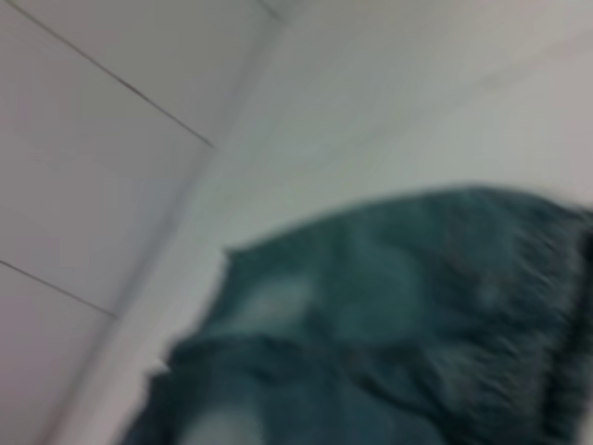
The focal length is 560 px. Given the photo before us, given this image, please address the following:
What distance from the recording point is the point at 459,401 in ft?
1.111

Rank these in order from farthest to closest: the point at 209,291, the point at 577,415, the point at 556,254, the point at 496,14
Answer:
the point at 209,291
the point at 496,14
the point at 556,254
the point at 577,415

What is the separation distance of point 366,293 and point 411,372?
0.098 metres

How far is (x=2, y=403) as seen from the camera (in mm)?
867

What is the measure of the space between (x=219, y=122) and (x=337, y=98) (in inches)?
16.83

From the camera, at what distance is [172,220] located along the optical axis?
3.504ft

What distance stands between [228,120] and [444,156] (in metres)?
0.724

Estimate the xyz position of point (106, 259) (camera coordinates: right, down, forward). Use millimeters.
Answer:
(-342, 61, 985)

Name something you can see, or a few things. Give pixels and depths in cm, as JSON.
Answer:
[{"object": "shorts", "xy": [388, 325], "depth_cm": 42.1}]

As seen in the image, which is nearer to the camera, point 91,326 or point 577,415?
point 577,415

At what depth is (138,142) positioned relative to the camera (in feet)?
3.412

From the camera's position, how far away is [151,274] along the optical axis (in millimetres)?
1007

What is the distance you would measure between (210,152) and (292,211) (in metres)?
0.481

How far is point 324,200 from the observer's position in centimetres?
63.9

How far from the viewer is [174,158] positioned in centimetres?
108.2

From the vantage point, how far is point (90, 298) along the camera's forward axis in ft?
3.159

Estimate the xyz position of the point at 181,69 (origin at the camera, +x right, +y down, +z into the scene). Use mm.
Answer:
(-237, -302, 1107)

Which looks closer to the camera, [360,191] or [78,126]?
[360,191]
